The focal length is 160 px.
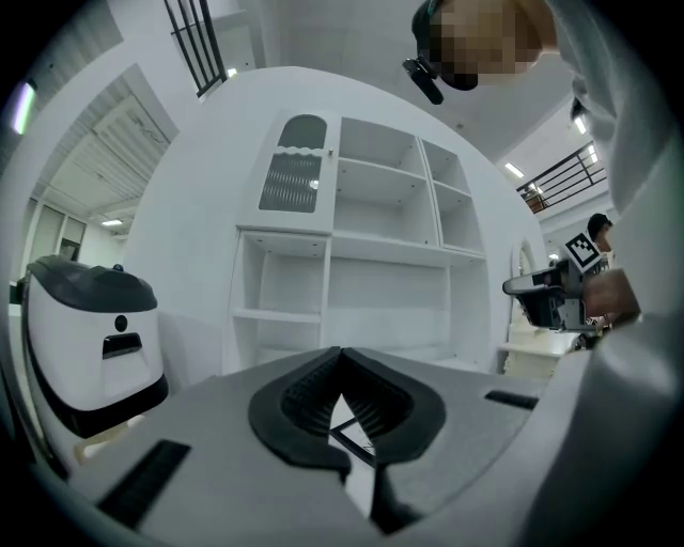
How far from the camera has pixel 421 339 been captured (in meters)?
0.754

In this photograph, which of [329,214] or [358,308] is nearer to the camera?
[329,214]

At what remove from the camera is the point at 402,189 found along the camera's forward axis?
2.280 feet

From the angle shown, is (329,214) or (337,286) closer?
(329,214)

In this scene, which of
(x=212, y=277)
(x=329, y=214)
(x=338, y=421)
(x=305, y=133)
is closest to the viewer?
(x=338, y=421)

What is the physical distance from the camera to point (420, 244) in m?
0.538

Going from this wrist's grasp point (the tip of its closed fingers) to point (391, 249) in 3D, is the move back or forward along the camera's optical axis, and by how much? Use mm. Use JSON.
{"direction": "forward", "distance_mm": 473}

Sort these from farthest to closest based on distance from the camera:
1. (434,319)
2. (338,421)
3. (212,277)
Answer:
1. (434,319)
2. (212,277)
3. (338,421)

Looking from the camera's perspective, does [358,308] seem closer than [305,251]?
No

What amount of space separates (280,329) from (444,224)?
105.1 cm

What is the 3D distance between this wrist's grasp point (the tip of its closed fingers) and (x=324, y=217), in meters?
0.436

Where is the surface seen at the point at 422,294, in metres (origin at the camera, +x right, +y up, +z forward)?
(0.422, -0.120, 0.803)

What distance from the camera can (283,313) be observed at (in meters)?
0.455

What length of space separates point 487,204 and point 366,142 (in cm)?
112.5

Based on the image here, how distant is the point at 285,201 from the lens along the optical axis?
1.563 ft

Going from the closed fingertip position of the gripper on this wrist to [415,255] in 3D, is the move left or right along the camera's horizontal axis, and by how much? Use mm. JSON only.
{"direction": "right", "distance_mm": 294}

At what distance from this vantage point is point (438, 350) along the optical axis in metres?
0.740

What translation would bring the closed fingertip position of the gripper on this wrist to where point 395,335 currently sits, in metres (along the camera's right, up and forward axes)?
(0.250, -0.261, 0.628)

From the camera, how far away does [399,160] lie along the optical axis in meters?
0.843

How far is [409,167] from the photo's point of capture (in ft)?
2.398

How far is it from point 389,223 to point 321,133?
1.759 feet

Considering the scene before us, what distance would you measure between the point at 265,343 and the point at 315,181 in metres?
0.681

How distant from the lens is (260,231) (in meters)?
0.456

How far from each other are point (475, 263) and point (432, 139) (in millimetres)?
1176

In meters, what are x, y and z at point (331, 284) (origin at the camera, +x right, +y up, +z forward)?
(-0.051, -0.060, 0.739)

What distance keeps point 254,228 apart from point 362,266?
503 mm

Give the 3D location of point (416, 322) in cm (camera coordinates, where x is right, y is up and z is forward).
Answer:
(37.5, -25.9, 76.8)
